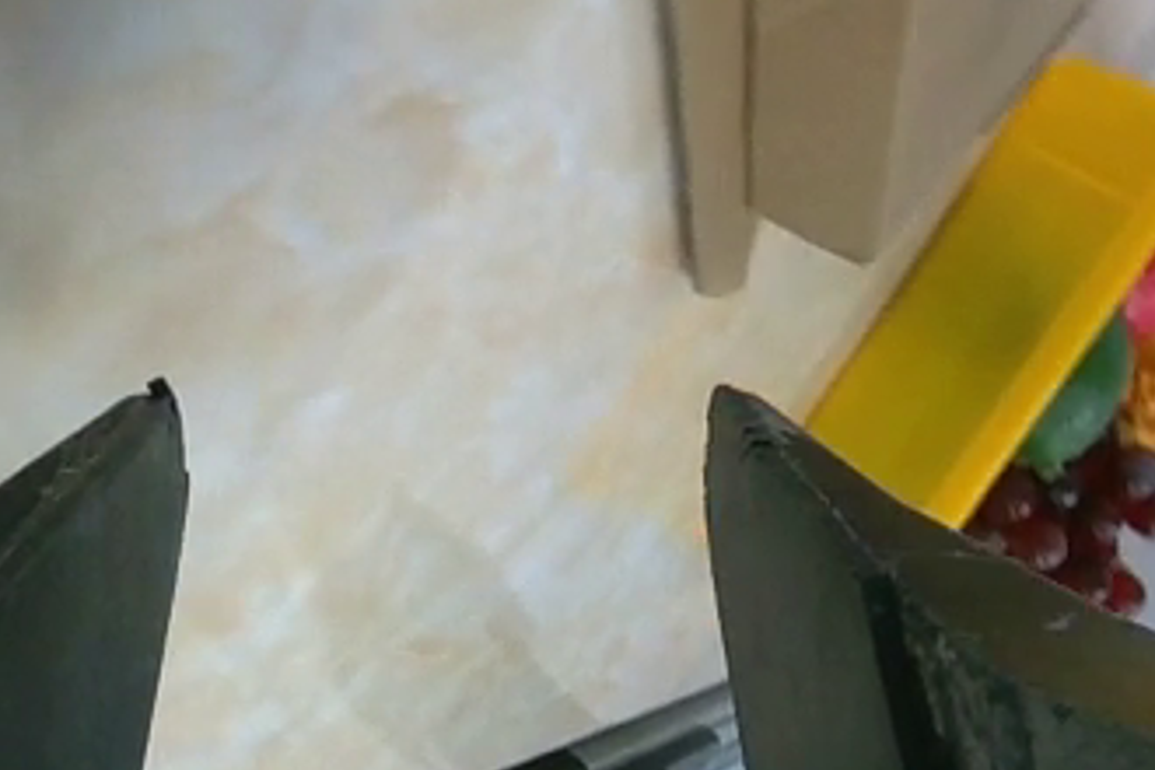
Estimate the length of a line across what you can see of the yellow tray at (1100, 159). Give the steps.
Actual size ≈ 6.3 cm
Edges: (957, 204), (1103, 318)
Size in pixels = √((1103 - 957)² + (318 - 204)²) = 185 px
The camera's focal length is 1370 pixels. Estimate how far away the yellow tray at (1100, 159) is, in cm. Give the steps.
Distance from the camera = focal length · actual size / size in pixels = 1370 · 6.3 / 185 = 46.7 cm
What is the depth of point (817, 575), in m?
0.101
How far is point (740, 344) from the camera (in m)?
0.383
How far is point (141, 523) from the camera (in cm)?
12.8
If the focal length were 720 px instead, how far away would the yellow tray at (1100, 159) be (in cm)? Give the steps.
Distance from the camera = focal length · actual size / size in pixels = 720 · 6.3 / 185 = 24.5 cm
